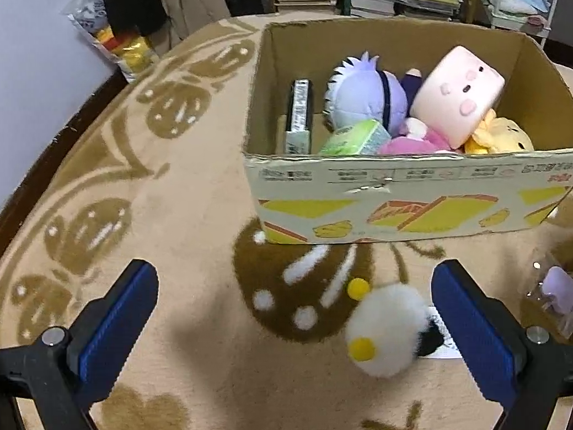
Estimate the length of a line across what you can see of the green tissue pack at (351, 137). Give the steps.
Real span ≈ 4.9 cm
Edges: (328, 139), (390, 136)
Span in the image = √((390 − 328)² + (139 − 136)²) = 62 px
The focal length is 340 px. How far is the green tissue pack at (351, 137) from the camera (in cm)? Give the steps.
Distance = focal length × real span / span in the image = 340 × 4.9 / 62 = 26.9 cm
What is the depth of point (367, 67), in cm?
28.1
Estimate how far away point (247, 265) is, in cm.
25.5
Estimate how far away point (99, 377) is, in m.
0.06
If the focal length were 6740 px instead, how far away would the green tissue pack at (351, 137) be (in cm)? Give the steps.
Distance = focal length × real span / span in the image = 6740 × 4.9 / 62 = 532.7 cm
